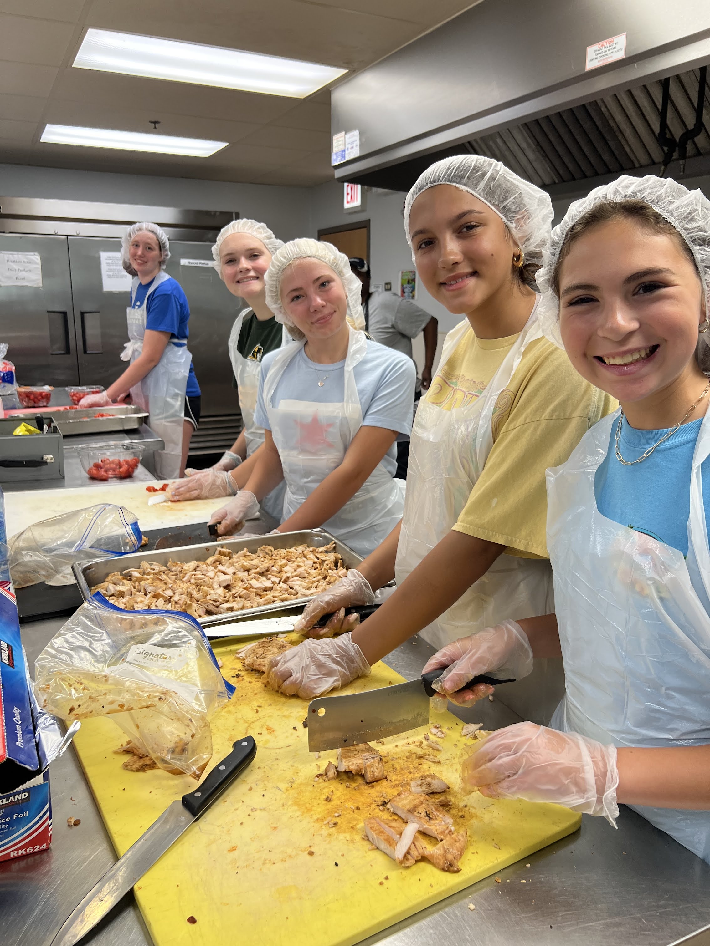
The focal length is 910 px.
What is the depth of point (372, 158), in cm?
300.2
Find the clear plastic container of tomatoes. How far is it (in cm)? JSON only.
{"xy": [110, 460], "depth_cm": 264.5}
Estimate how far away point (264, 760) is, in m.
1.206
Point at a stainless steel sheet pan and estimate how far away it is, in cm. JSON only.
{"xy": [208, 549], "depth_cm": 181.5}
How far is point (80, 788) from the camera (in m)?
1.177
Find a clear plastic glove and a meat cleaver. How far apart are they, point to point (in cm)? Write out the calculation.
Clear plastic glove: pixel (544, 768), depth ≈ 104.2 cm
Meat cleaver: pixel (376, 712), depth ≈ 120.5 cm
Gap in the image plane ≈ 19.0 cm
Depth gap = 120.5 − 104.2 = 16.3 cm
Distance = √(gap in the image plane² + depth gap²) = √(19.0² + 16.3²) = 25.0 cm
